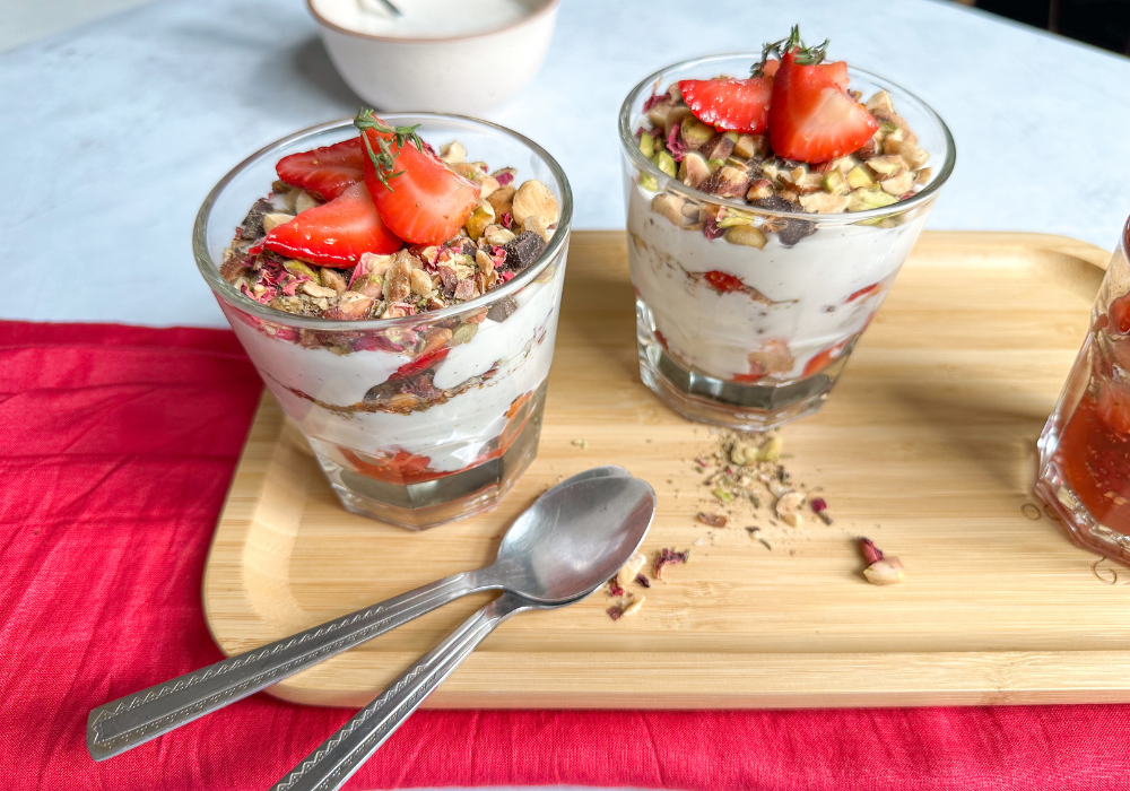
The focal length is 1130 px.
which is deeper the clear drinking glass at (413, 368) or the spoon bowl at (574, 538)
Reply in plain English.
Of the pair the clear drinking glass at (413, 368) and the spoon bowl at (574, 538), the one farther out is the spoon bowl.
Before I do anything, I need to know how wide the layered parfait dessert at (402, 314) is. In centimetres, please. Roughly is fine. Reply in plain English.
The width across the layered parfait dessert at (402, 314) works out to 9 cm.
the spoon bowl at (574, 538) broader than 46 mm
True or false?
false
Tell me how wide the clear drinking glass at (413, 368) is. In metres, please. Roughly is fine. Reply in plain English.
The physical width of the clear drinking glass at (413, 368) comes out to 0.10 m.
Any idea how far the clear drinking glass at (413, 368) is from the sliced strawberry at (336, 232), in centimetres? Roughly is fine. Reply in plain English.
Between the clear drinking glass at (413, 368) and the sliced strawberry at (336, 232), the distance is 4 cm.
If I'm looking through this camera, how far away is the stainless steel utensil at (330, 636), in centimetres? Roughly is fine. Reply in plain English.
In this image, the depth of the stainless steel utensil at (330, 636) is roughly 26 cm.
